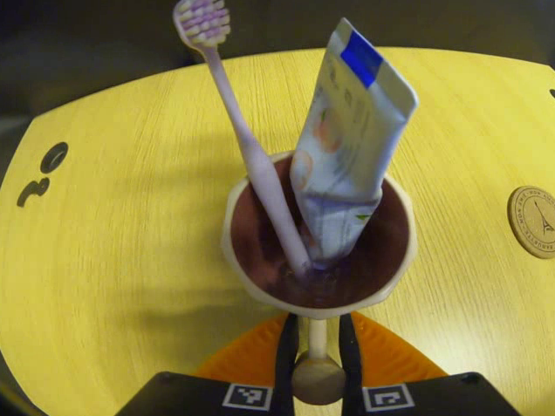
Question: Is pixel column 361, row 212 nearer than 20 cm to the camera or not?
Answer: Yep

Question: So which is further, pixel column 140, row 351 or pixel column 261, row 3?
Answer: pixel column 261, row 3

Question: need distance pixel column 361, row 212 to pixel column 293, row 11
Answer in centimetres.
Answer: 28.1

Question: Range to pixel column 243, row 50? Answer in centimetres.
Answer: 29.3

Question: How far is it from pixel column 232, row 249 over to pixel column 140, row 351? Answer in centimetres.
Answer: 16.6

